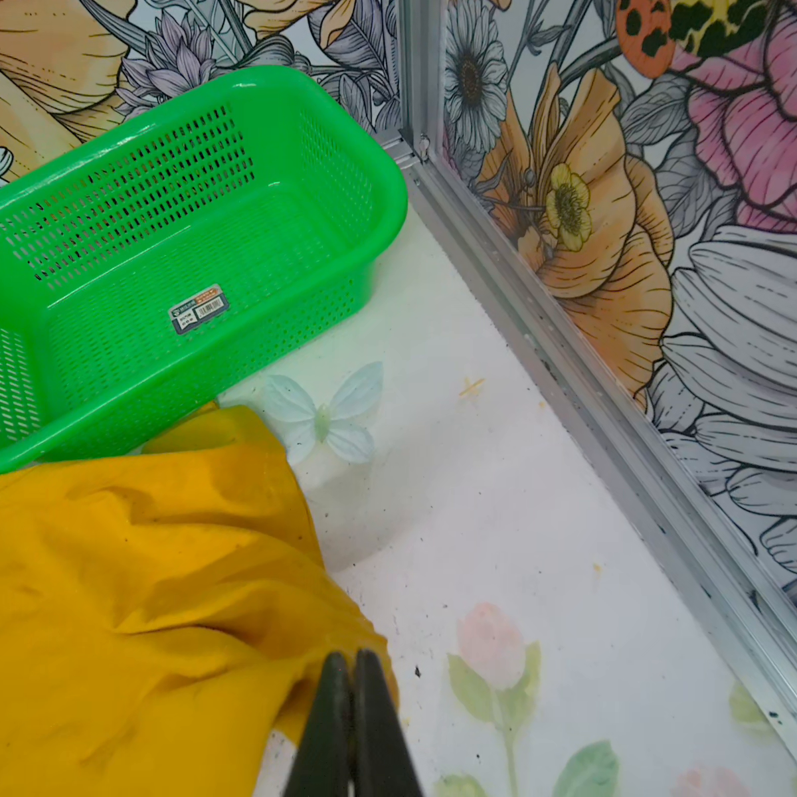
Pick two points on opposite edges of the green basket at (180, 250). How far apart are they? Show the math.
Actual span: about 25.0 cm
Edge pixels: (74, 150), (210, 399)
Span in pixels = sqrt((210 - 74)^2 + (399 - 150)^2) = 284 px
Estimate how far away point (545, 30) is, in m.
0.322
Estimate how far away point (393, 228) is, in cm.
31.0
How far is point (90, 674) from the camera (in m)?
0.275
